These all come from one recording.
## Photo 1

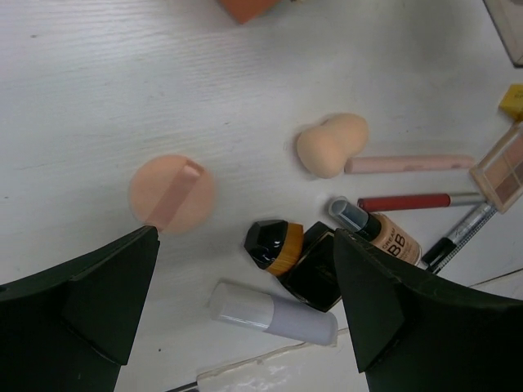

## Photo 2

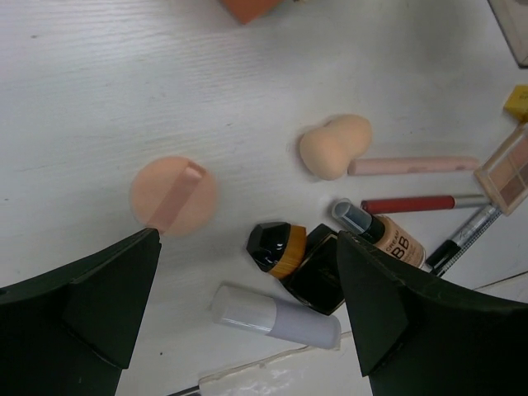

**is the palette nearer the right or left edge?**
right

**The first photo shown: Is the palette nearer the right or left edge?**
right

